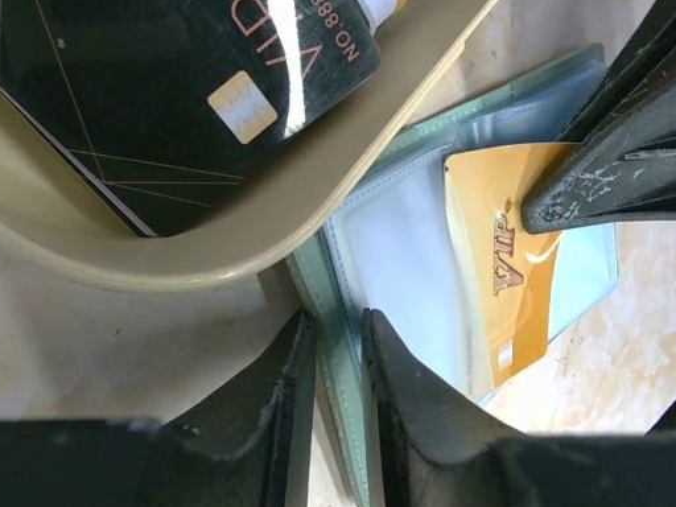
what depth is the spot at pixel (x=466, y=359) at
~0.190 m.

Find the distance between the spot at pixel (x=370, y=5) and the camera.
~0.117 m.

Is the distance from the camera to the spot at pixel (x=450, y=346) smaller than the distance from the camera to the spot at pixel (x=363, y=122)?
No.

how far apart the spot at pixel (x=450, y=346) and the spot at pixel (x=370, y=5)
~0.109 m.

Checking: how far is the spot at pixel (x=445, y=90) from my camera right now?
~0.173 m.

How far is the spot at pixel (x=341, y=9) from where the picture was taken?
~0.100 m.

